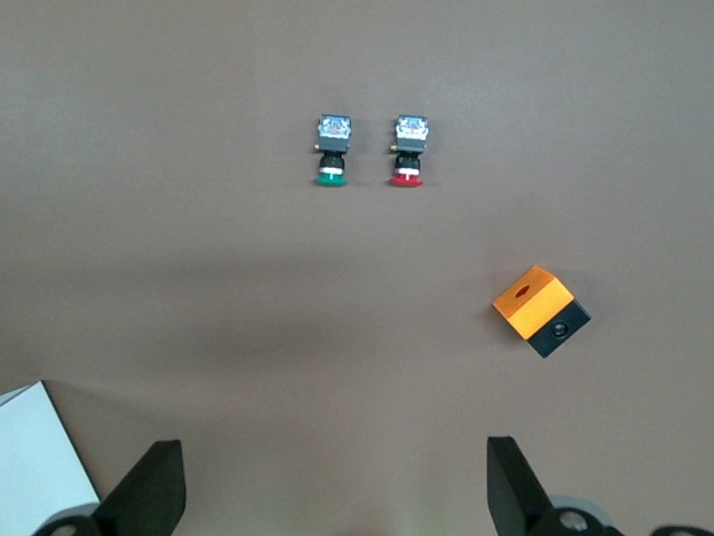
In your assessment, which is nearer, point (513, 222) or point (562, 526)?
point (562, 526)

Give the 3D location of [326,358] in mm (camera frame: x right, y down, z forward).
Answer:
(-39, 116, 669)

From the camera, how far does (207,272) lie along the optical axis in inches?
25.57

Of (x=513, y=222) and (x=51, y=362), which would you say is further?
(x=51, y=362)

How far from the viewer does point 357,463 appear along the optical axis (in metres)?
0.698

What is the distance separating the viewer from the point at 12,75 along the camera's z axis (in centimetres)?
60.8

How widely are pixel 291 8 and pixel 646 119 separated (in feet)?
1.431

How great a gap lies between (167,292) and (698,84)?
0.690 m

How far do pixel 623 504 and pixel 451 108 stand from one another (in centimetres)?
58.3

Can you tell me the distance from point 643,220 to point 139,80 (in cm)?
63.0

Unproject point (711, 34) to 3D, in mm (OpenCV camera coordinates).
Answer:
(411, -271, 576)

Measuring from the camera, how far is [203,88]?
60.5 centimetres

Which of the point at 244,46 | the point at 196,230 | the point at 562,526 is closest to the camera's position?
the point at 562,526

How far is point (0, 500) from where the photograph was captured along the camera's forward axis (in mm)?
559

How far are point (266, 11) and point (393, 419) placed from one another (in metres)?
0.526

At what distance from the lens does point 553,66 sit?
1.934 ft

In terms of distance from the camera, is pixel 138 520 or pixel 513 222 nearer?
pixel 138 520

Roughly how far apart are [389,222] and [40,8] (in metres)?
0.471

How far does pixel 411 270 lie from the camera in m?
0.642

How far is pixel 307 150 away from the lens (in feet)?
2.022

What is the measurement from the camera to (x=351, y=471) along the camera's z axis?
27.59 inches

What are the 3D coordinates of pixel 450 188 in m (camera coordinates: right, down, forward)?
(0.113, -0.096, 0.621)

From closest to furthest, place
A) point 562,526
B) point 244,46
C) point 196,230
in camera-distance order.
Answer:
point 562,526
point 244,46
point 196,230
